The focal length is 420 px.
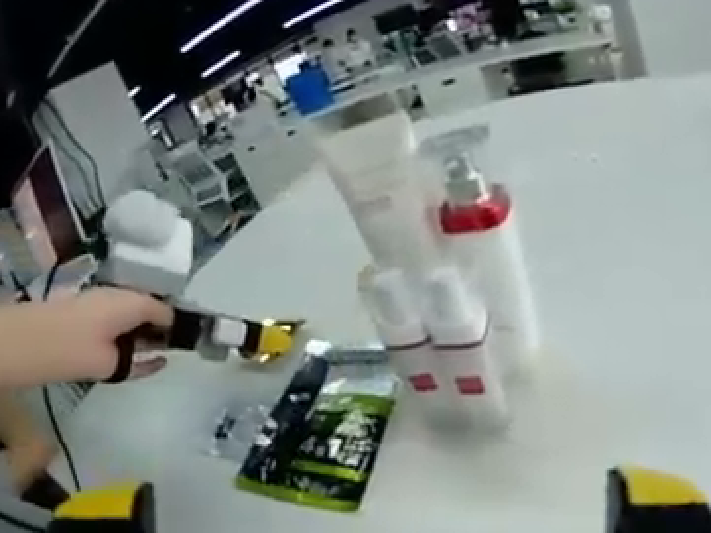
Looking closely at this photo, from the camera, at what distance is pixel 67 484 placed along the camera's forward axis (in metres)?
0.355

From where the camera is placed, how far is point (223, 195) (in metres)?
3.381

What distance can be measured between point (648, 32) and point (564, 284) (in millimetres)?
2488

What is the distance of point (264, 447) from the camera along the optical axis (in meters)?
0.300

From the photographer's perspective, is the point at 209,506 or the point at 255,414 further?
the point at 255,414

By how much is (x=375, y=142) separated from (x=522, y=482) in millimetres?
209

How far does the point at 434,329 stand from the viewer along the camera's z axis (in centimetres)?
20.2

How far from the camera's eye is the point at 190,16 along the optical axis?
155.49 inches

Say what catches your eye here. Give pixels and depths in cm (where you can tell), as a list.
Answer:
- pump bottle (483, 252): 21.6 cm
- tall tube (373, 174): 22.9 cm
- green-and-black sachet (323, 439): 28.1 cm
- small clear packet (235, 419)

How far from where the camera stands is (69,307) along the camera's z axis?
228mm

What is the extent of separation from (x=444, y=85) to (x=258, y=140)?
1.491 meters

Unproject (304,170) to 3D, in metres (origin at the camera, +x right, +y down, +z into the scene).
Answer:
(-0.369, -0.693, 2.896)

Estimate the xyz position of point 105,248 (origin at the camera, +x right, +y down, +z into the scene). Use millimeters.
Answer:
(-193, -17, 277)

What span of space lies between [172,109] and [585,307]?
5726 millimetres

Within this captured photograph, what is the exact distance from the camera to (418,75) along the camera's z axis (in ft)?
8.036

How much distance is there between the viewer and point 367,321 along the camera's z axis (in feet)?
1.297

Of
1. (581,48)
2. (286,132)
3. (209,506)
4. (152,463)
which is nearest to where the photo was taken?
(209,506)

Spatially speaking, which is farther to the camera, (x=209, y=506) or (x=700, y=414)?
(x=209, y=506)
